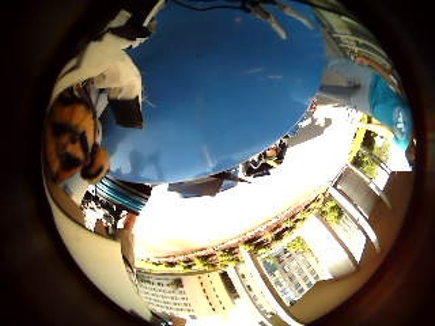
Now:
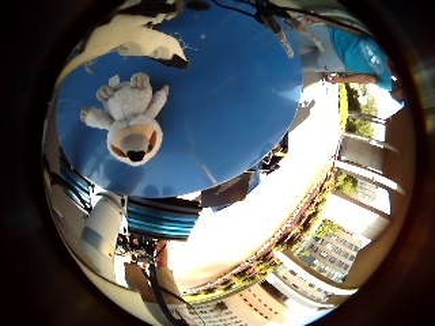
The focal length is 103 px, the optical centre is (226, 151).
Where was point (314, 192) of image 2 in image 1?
[298, 208]
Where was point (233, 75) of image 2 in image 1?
[187, 66]
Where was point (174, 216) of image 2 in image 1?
[126, 194]
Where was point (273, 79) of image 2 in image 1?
[263, 79]
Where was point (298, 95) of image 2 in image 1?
[301, 111]
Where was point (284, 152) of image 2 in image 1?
[277, 163]
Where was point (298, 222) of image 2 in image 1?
[272, 229]
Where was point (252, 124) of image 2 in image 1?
[203, 133]
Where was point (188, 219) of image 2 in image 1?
[137, 200]
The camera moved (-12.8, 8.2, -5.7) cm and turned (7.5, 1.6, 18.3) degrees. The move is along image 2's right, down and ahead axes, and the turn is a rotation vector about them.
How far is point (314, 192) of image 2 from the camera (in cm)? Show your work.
In image 1: (298, 208)
Lens distortion: too large to triangulate
Depth ≈ 381.8 cm
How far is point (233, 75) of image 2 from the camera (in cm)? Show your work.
In image 1: (187, 66)
Lens distortion: too large to triangulate
Depth ≈ 21.0 cm
